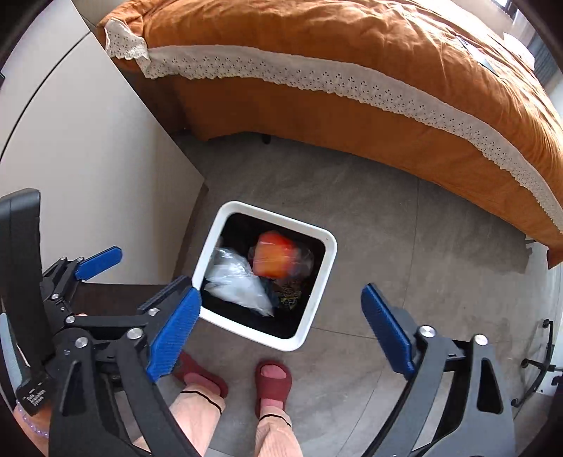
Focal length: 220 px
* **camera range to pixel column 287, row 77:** 336 mm
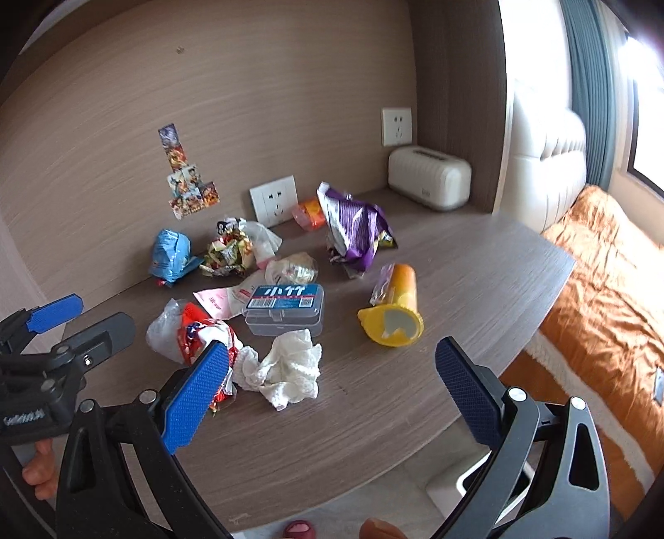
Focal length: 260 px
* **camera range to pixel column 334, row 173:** 488 mm
